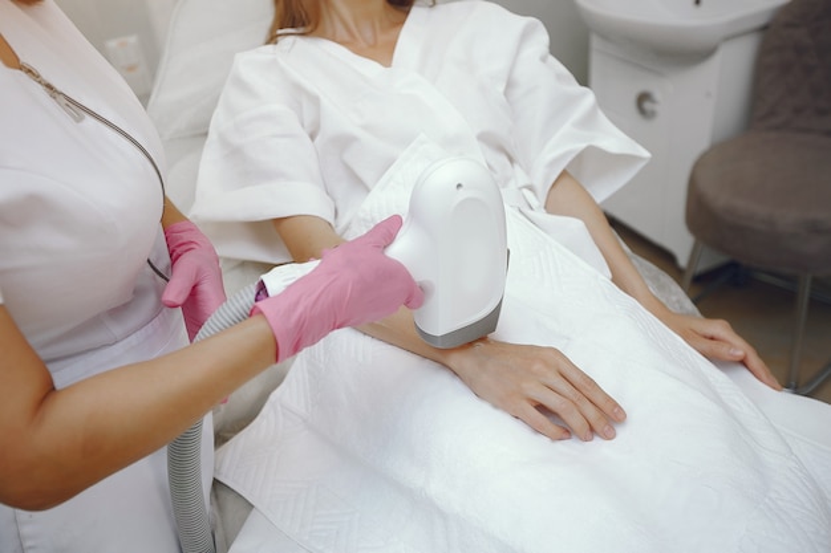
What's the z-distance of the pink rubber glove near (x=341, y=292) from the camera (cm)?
107.8 cm
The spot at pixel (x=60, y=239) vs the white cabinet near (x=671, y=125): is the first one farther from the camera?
no
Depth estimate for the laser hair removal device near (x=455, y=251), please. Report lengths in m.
1.139 m
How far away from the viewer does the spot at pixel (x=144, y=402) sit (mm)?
977 mm
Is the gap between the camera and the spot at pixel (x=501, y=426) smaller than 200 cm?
yes
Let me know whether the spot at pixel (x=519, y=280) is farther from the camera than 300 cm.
no
